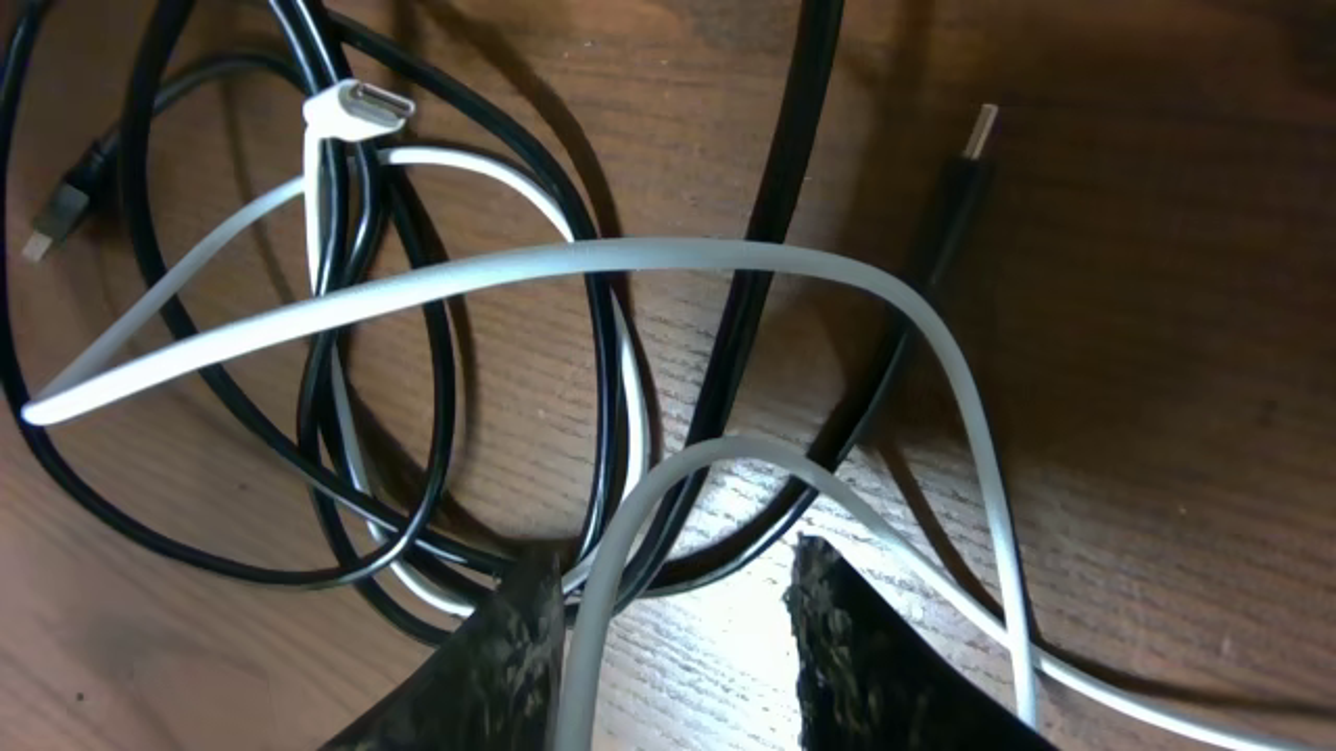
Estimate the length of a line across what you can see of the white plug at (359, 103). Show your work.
Actual size ~ 1.0 cm
Endpoints: (359, 82), (359, 140)
Size in pixels = 140 - 82 = 58 px
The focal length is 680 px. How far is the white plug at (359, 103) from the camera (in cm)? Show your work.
Distance = focal length * actual size / size in pixels = 680 * 1.0 / 58 = 11.7 cm
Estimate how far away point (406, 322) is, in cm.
14.7
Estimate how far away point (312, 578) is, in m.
0.165
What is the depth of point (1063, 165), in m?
0.095
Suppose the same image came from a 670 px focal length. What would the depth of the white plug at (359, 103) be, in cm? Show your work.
Distance = focal length * actual size / size in pixels = 670 * 1.0 / 58 = 11.6 cm
